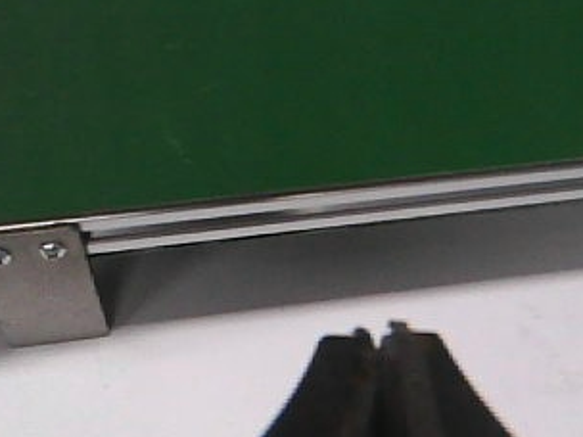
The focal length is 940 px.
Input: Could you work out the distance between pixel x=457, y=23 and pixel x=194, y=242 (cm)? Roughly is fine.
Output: 13
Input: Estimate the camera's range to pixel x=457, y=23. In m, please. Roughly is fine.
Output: 0.34
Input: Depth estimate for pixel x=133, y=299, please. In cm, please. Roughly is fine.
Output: 36
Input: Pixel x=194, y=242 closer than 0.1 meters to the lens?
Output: No
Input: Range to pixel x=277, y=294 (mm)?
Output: 358
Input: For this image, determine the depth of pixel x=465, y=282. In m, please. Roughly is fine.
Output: 0.36
